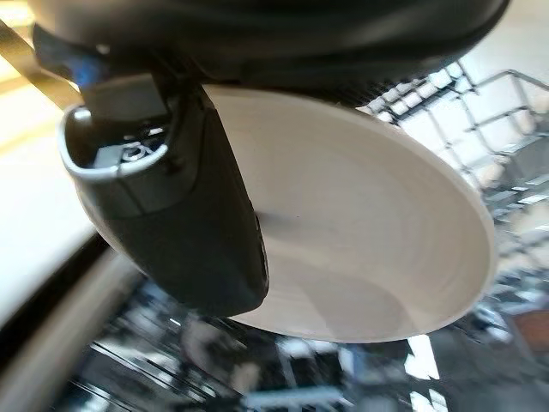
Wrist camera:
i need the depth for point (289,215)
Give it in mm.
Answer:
132 millimeters
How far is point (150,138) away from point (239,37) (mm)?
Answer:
23 millimeters
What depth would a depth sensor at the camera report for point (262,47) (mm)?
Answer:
45 millimeters
